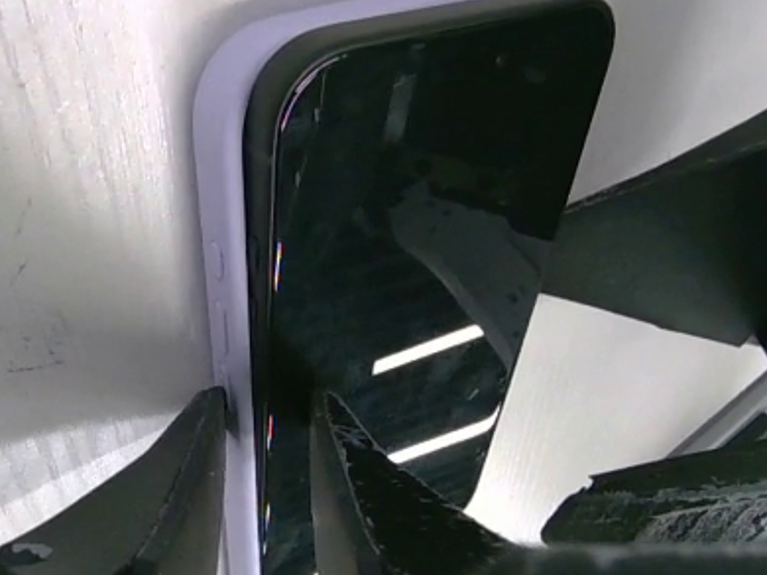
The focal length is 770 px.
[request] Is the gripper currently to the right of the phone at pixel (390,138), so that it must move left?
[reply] no
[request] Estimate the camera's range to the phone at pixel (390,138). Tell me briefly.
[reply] Looks like 11.7 cm.
